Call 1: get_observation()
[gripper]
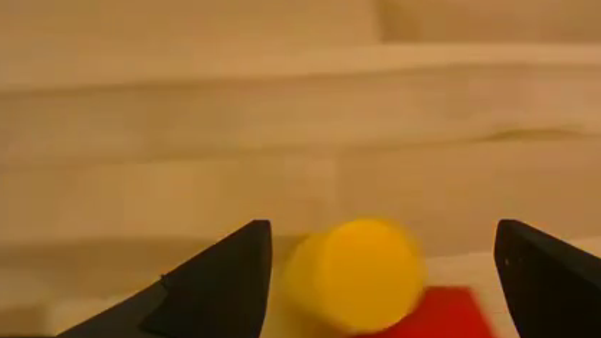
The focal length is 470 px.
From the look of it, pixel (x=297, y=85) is 21 centimeters from the camera.
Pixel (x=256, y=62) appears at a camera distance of 20 centimeters.
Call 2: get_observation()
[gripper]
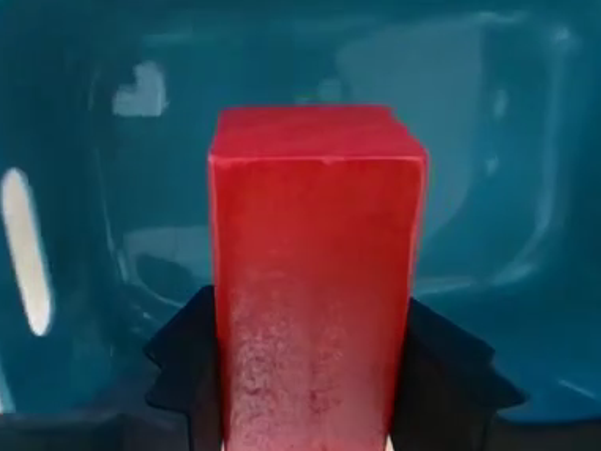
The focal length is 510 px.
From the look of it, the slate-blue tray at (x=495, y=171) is 20 centimeters from the camera.
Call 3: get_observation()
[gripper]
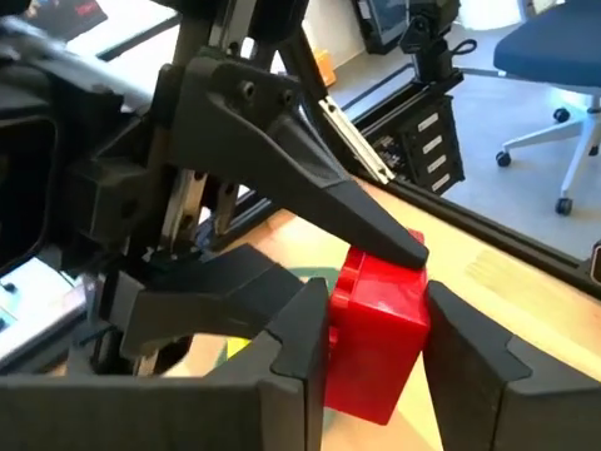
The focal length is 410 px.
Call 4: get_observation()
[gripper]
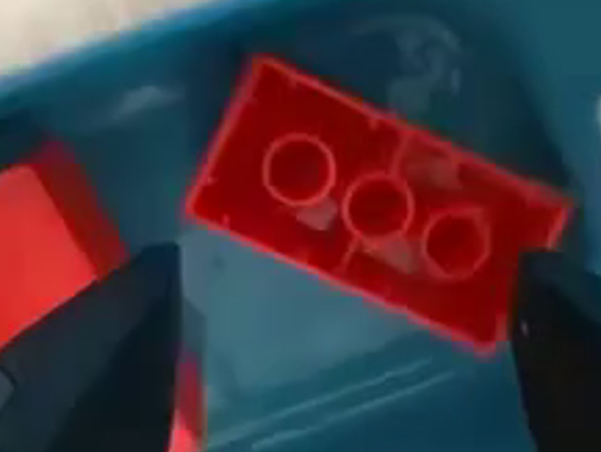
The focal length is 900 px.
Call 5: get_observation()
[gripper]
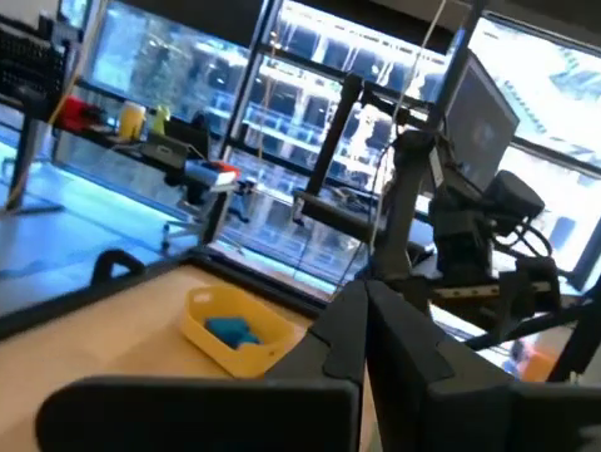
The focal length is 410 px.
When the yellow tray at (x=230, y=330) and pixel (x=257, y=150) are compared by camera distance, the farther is pixel (x=257, y=150).
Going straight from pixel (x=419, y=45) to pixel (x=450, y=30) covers 26 centimeters.
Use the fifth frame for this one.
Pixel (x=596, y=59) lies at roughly 292 centimeters from the camera.
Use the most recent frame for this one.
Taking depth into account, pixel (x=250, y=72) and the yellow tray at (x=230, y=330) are 335 centimeters apart.
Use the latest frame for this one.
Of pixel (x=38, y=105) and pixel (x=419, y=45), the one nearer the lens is pixel (x=38, y=105).
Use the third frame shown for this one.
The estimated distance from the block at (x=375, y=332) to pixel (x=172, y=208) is 9 centimeters.
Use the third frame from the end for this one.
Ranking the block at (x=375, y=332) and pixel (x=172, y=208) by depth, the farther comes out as pixel (x=172, y=208).
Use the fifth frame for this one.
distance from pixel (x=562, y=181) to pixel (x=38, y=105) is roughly 358 centimeters
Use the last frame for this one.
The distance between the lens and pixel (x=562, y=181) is 311 centimeters.
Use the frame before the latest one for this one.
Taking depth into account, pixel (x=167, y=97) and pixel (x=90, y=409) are 15 centimeters apart.
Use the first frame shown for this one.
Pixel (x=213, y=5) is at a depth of 20 centimeters.
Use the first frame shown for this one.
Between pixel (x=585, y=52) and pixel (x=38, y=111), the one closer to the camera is pixel (x=38, y=111).
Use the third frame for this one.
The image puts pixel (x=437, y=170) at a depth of 74 centimeters.
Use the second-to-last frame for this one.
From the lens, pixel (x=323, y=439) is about 23 centimeters away.
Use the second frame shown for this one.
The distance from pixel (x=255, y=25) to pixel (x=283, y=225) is 12 centimeters.
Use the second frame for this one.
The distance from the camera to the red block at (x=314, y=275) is 8 centimeters.
